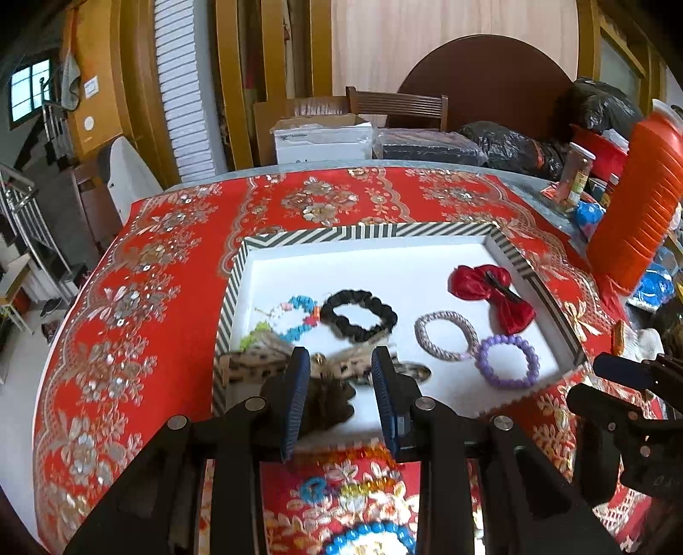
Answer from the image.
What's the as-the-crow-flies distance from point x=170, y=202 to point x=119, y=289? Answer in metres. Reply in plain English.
My estimate is 0.254 meters.

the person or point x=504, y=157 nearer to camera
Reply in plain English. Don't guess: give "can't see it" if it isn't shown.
can't see it

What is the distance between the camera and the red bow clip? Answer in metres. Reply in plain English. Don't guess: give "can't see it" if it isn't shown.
0.258 meters, roughly.

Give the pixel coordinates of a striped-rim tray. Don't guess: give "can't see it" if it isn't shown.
x=363, y=233

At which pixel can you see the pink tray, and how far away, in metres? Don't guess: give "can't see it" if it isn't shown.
can't see it

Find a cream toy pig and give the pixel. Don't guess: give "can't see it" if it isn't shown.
can't see it

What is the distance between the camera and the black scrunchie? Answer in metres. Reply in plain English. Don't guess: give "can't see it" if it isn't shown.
About 0.252 meters.

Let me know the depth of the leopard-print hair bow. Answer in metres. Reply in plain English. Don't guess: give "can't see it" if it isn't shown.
It's about 0.185 meters away.

